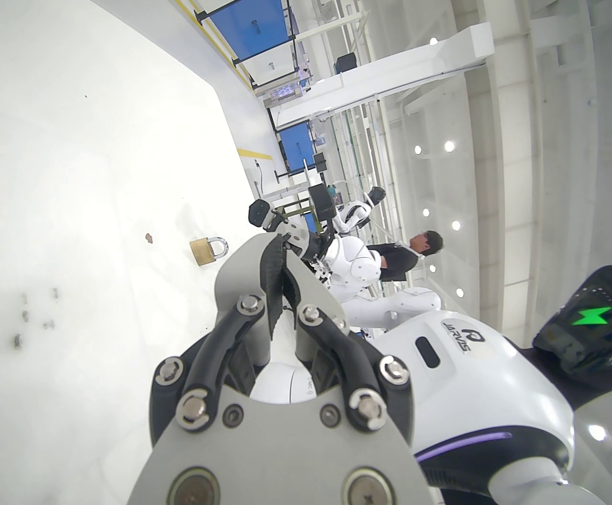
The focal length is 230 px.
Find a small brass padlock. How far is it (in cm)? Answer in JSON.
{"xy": [202, 251], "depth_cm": 39.5}
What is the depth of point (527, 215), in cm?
309.0
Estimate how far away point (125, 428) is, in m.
0.209
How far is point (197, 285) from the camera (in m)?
0.391
